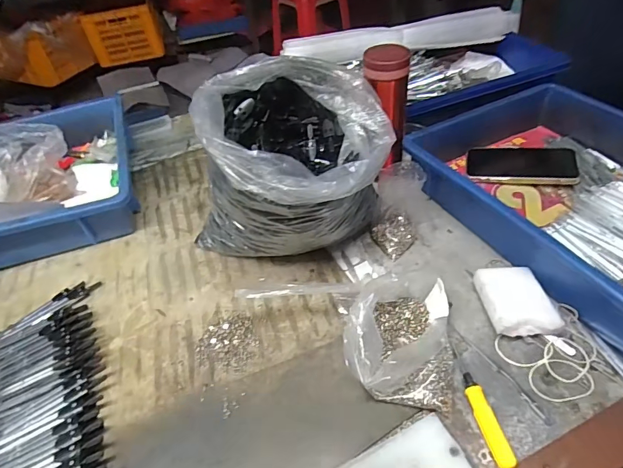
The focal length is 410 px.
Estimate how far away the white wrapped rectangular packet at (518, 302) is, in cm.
44.4
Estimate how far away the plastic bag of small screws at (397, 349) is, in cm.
41.9
